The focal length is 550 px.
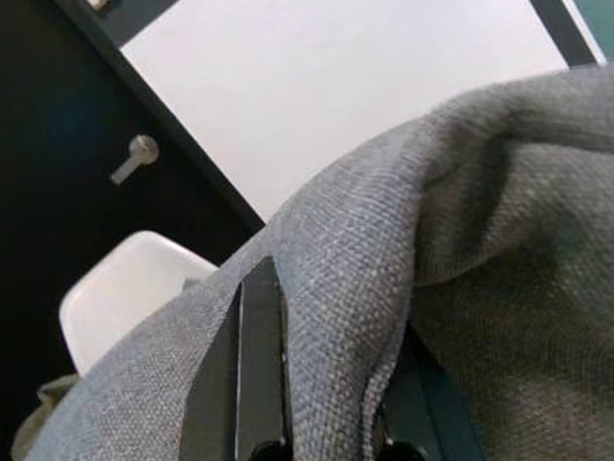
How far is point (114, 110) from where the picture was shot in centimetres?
102.4

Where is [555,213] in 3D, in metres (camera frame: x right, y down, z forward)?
(0.039, -0.003, 0.088)

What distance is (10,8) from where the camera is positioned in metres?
0.94

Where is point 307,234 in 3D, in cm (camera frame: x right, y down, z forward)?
(0.0, 0.1, 8.8)

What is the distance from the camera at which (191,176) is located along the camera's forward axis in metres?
1.09

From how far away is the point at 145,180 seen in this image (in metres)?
1.06

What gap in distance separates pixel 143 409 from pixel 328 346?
0.06 metres

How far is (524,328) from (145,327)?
88 millimetres

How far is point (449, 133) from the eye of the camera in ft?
0.28

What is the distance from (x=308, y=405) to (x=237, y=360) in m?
0.01

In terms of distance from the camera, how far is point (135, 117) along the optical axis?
1.03 metres

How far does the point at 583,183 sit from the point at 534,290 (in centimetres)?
2.0

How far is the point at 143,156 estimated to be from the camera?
105.2 cm

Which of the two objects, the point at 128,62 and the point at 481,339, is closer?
the point at 481,339

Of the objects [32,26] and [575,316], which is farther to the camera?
[32,26]

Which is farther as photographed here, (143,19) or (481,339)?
(143,19)

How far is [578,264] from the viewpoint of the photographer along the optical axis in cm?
9.0
